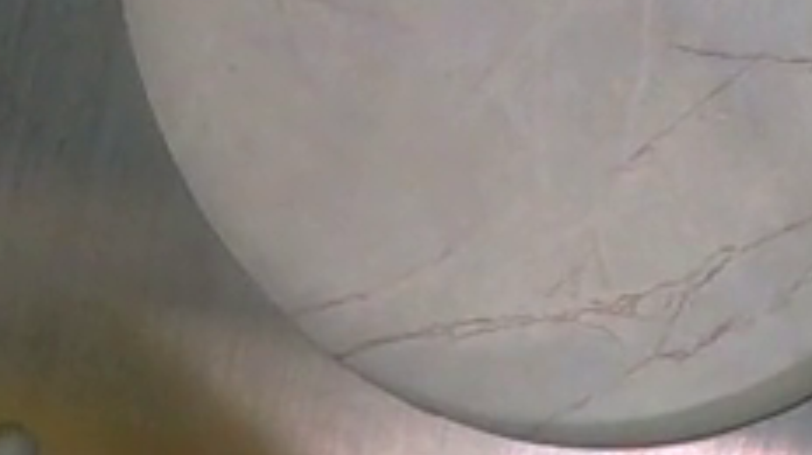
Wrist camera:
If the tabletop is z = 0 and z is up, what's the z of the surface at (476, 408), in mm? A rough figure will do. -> 0
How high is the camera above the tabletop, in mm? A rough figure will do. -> 106
